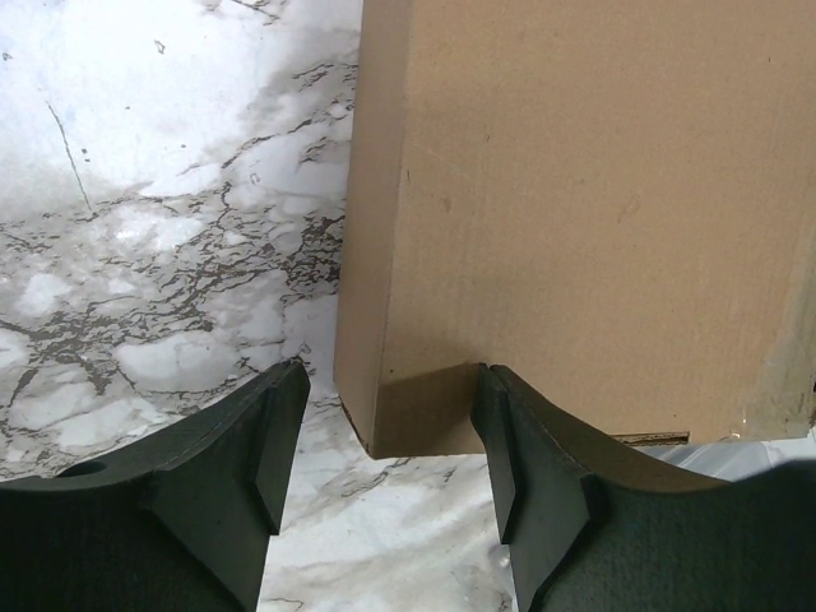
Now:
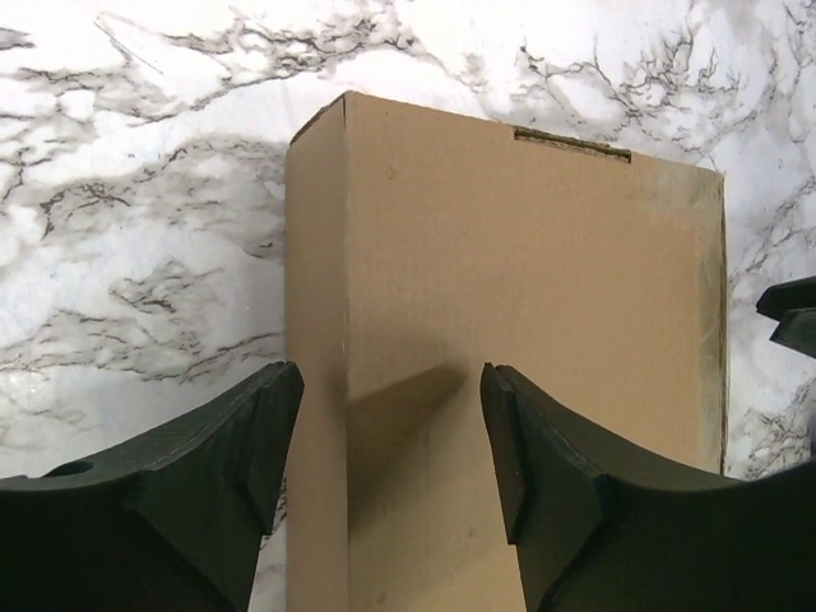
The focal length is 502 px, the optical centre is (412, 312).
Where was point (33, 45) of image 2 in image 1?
out of view
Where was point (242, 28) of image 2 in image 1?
out of view
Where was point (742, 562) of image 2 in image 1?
on the gripper
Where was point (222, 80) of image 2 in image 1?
out of view
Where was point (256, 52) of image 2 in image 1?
out of view
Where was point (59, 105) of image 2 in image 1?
out of view
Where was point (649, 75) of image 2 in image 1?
out of view
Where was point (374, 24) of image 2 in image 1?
out of view
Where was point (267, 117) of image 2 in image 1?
out of view
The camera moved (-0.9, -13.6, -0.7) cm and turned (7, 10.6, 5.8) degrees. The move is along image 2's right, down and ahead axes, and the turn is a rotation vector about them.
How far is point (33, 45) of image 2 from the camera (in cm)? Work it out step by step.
Same point in image 1: out of view, so can't triangulate
Depth ≈ 15.5 cm
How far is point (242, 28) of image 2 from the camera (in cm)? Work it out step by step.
Same point in image 1: out of view, so can't triangulate
Depth ≈ 18.5 cm
